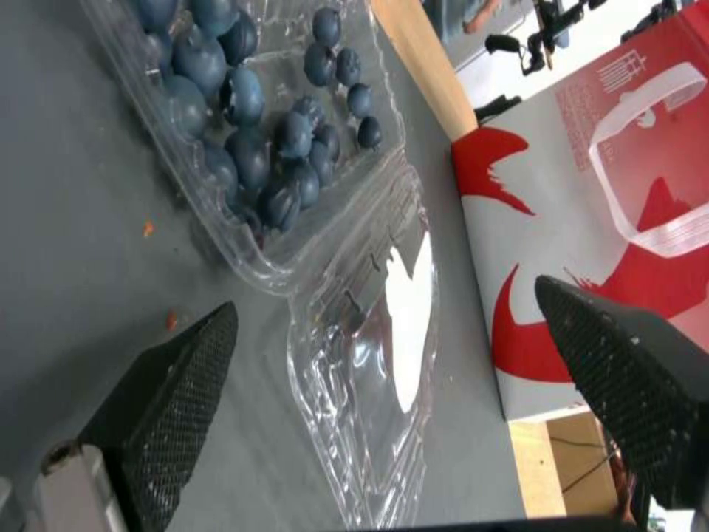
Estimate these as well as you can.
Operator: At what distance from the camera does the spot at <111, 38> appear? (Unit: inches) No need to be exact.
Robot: About 5 inches.
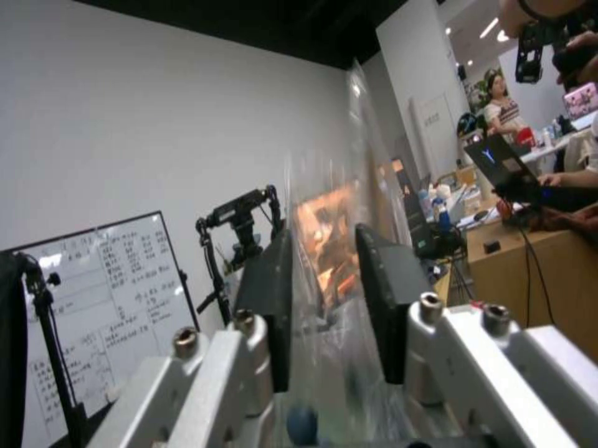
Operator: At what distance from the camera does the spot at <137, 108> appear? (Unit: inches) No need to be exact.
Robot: About 94 inches.
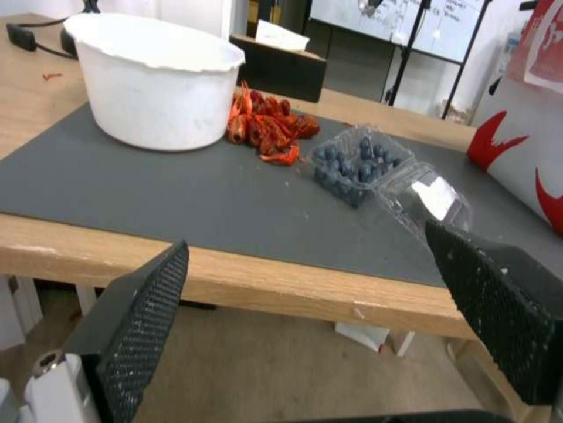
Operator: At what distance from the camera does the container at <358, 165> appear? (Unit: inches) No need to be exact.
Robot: About 18 inches.
